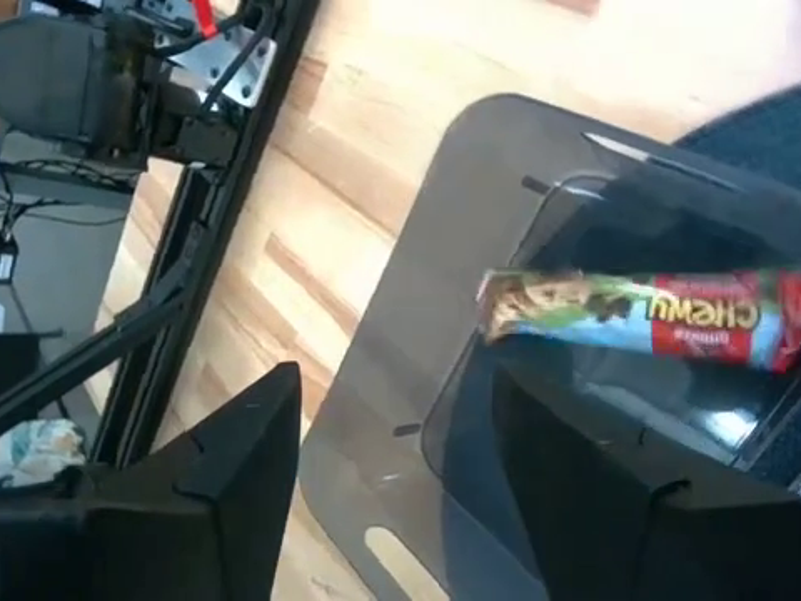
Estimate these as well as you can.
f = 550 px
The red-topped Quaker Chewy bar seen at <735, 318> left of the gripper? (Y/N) N
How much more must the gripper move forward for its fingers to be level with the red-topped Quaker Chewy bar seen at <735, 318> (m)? 0.068
